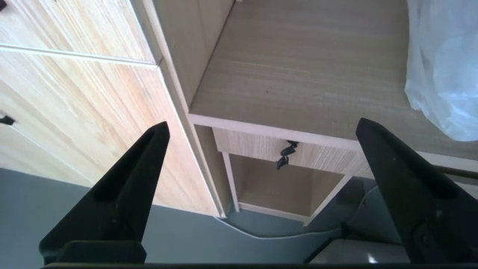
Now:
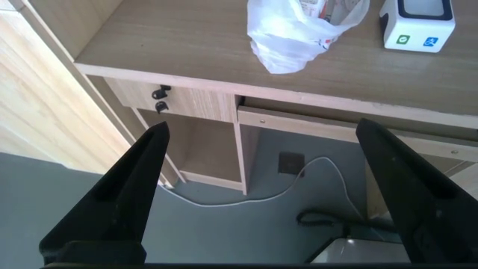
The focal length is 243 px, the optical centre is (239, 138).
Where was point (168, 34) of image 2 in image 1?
[293, 77]
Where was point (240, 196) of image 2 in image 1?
[299, 227]
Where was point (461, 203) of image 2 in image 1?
on the gripper
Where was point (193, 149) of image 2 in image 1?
[251, 177]
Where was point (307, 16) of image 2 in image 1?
out of view
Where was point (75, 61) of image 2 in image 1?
[190, 112]
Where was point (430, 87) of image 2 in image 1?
out of view
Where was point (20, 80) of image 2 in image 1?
[110, 126]
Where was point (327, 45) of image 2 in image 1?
out of view
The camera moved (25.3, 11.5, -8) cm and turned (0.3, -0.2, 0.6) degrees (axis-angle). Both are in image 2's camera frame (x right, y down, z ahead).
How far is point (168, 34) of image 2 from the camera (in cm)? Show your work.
In image 1: (293, 77)
Lens distortion: small
Corrected for the turn = (293, 77) rotated by (-0.3, 0.2, -0.6) degrees = (293, 78)
Shift in x = 293 - 168 = 125 px
Pixels from centre = 293 - 239 = 54 px
Depth = (focal length × move right - pixels from centre × move ahead) / shift = (243 × 25.3 - 54 × (-8)) / 125 = (6147.9 - (-432)) / 125 = 6579.9 / 125 = 52.6 cm
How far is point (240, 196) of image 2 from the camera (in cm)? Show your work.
In image 1: (299, 227)
Lens distortion: small
Corrected for the turn = (299, 227) rotated by (-0.3, 0.2, -0.6) degrees = (301, 228)
Shift in x = 301 - 240 = 61 px
Pixels from centre = 301 - 239 = 62 px
Depth = (focal length × move right - pixels from centre × move ahead) / shift = (243 × 25.3 - 62 × (-8)) / 61 = (6147.9 - (-496)) / 61 = 6643.9 / 61 = 108.9 cm
